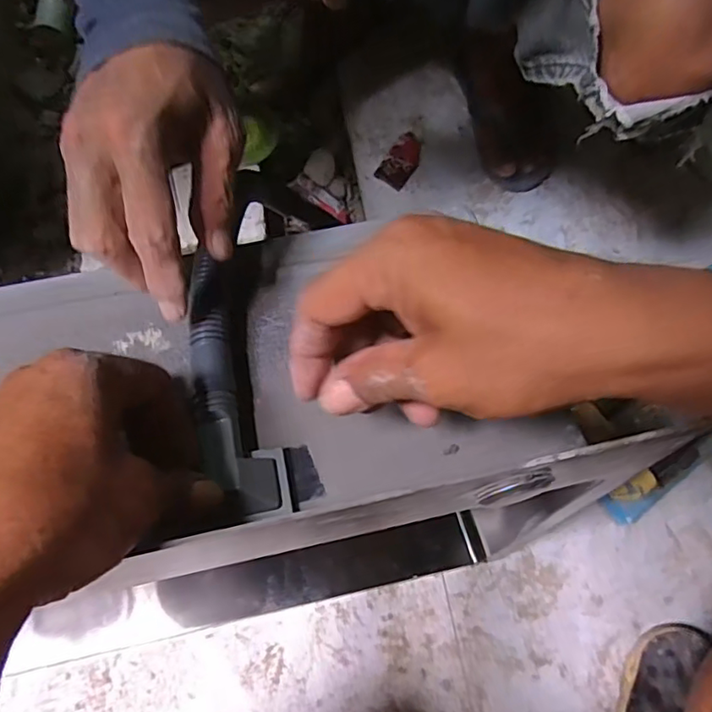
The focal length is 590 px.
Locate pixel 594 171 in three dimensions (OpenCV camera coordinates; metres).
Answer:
(0.327, -0.254, 0.808)

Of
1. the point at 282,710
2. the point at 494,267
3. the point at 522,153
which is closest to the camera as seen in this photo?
the point at 494,267

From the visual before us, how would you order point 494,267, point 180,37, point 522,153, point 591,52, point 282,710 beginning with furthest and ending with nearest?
point 522,153, point 282,710, point 591,52, point 180,37, point 494,267

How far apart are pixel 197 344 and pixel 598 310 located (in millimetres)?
207

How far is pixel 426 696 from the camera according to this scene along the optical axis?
0.611 metres

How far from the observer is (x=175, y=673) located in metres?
0.611

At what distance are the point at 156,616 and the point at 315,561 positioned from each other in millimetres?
177

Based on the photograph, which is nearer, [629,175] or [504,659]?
[504,659]

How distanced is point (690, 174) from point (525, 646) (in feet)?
2.085

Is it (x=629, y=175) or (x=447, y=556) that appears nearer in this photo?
(x=447, y=556)

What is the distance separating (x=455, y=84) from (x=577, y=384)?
737 millimetres

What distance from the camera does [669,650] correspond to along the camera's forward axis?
59.9 centimetres

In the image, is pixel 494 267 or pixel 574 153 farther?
pixel 574 153

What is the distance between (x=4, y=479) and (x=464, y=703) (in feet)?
1.897

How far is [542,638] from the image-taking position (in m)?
0.629

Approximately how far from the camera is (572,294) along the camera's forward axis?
0.197 metres

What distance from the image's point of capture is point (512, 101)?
0.746m

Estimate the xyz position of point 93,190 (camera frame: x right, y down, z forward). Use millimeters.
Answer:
(-127, -80, 283)

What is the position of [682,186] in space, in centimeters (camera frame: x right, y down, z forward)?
(43.8, -22.7, 78.8)

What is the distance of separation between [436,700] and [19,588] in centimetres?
55.4

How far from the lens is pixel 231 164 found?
309 millimetres

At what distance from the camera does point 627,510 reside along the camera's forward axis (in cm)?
65.2

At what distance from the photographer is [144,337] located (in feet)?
1.143
